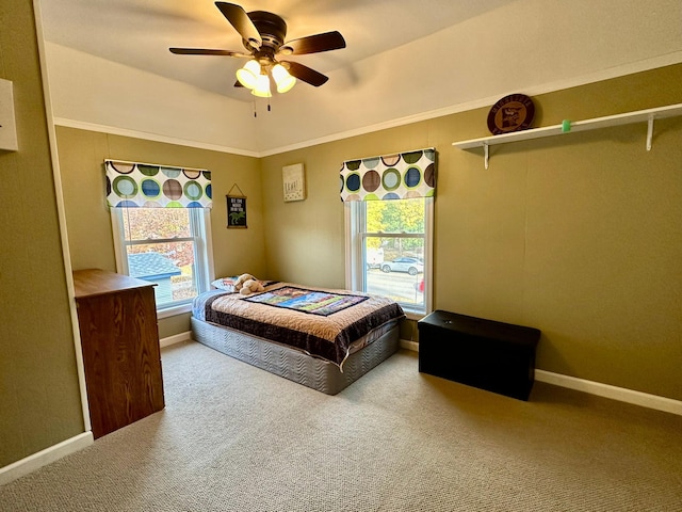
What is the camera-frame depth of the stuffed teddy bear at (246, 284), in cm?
367.6
